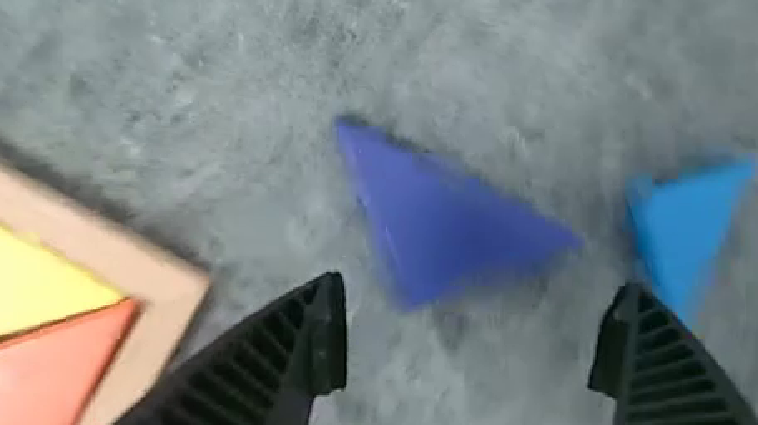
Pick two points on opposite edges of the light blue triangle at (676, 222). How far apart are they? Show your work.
Physical size ≈ 2.5 cm
Endpoints: (629, 203), (724, 242)
Apparent size = √((724 − 629)² + (242 − 203)²) = 103 px
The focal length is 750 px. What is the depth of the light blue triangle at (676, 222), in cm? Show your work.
Distance from the camera = focal length × physical size ÷ apparent size = 750 × 2.5 ÷ 103 = 18.2 cm
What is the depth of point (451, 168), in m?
0.186
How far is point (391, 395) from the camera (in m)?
0.185
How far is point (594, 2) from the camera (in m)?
0.193
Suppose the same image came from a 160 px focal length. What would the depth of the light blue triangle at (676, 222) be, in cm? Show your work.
Distance from the camera = focal length × physical size ÷ apparent size = 160 × 2.5 ÷ 103 = 3.9 cm
